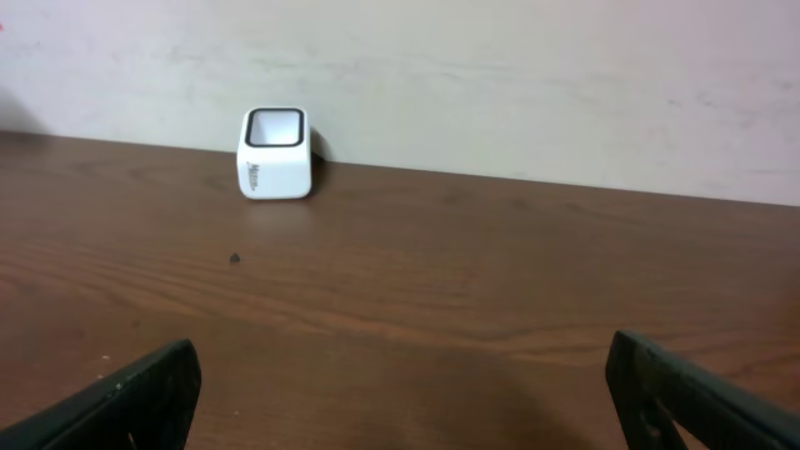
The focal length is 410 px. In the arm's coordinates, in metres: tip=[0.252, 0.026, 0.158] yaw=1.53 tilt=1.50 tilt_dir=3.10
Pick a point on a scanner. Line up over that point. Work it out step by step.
Scanner: pixel (276, 153)
Where the gripper would land: below the image
Offset right in the image: about -0.139 m
Offset up in the image: about 0.388 m
Image right, in the arm's axes = (cos(yaw), sin(yaw)) = (cos(1.53), sin(1.53)) = (0.041, 0.999)
Image up, in the arm's axes = (-sin(yaw), cos(yaw)) = (-0.999, 0.041)
Move = offset right * image right + offset up * image up = -0.139 * (0.041, 0.999) + 0.388 * (-0.999, 0.041) = (-0.393, -0.123) m
Target = tip + move = (0.252, 0.026) + (-0.393, -0.123) = (-0.141, -0.097) m
Distance to move = sqrt((-0.393)^2 + (-0.123)^2) = 0.412 m
Lined up to begin with (within 0.02 m)? 0.412 >= 0.02, so no
